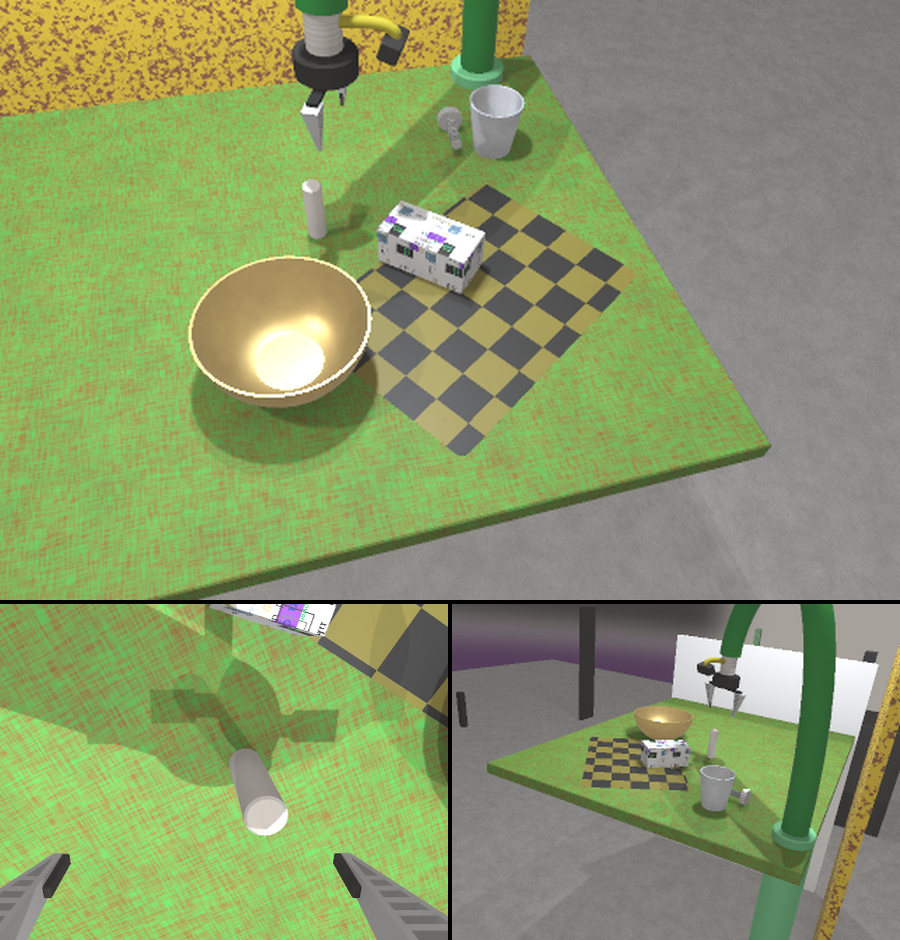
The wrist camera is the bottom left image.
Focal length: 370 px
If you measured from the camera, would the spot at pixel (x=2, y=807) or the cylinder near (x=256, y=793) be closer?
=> The cylinder near (x=256, y=793) is closer.
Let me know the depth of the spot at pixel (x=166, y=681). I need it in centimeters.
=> Estimated at 25.4 cm.
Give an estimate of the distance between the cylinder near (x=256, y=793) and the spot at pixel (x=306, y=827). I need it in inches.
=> I get 4.7 in.
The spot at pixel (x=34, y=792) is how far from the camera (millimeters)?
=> I'd estimate 276 mm.
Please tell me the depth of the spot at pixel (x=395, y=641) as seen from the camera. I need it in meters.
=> I'd estimate 0.258 m.
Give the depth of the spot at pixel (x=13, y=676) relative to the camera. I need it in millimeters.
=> Close to 244 mm.
